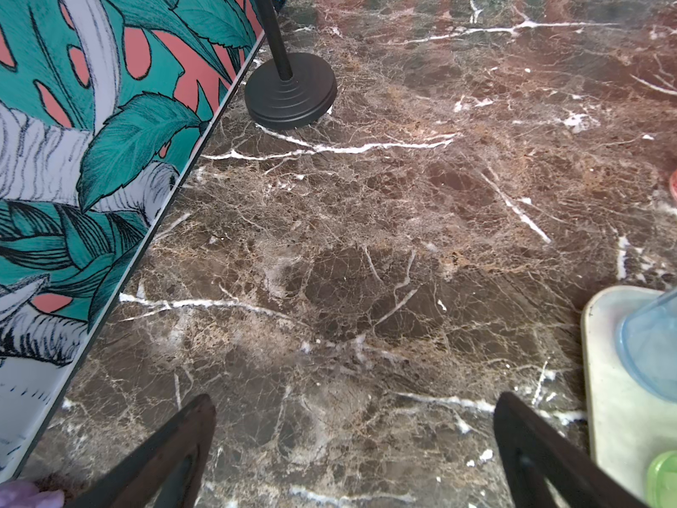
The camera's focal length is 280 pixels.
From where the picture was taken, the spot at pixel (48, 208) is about 26 cm away.
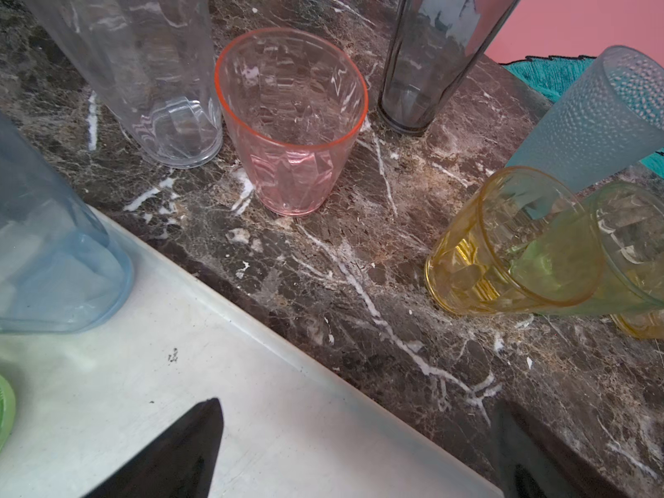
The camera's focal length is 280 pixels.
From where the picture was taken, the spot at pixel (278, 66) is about 19 cm away.
